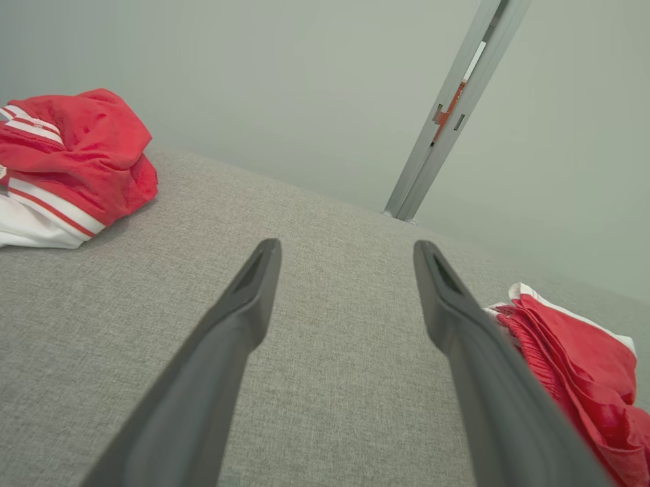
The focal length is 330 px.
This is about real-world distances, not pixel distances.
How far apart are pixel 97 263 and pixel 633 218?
3.384 ft

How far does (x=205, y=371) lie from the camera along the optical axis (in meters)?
0.07

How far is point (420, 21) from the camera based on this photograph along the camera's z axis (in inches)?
22.39

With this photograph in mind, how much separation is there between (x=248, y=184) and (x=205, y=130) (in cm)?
38.3

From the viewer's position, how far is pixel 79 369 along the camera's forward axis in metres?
0.18

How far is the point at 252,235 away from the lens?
0.32 metres

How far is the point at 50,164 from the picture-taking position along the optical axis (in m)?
0.23

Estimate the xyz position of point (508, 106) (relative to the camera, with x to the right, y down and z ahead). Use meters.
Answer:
(0.369, -0.276, 0.633)

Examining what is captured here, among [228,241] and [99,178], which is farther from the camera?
[228,241]

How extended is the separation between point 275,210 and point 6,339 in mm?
244

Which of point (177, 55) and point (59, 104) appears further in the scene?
point (177, 55)

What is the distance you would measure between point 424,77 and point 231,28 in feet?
1.23

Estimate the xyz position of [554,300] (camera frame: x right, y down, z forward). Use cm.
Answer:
(29.4, 7.3, 40.8)

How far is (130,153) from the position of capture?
283 millimetres

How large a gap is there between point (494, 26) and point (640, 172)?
469 millimetres

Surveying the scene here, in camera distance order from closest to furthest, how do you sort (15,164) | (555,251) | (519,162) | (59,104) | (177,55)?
(15,164) < (59,104) < (177,55) < (519,162) < (555,251)

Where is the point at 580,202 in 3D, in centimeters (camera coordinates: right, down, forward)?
(59.2, -9.5, 72.8)

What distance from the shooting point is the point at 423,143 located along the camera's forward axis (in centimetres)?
69.0

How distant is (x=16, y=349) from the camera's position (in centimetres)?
18.1

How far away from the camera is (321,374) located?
0.732 ft

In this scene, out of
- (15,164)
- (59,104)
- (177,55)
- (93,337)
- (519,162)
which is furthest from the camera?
(519,162)

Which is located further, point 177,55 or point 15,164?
point 177,55

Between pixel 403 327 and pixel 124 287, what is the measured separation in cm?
21.4
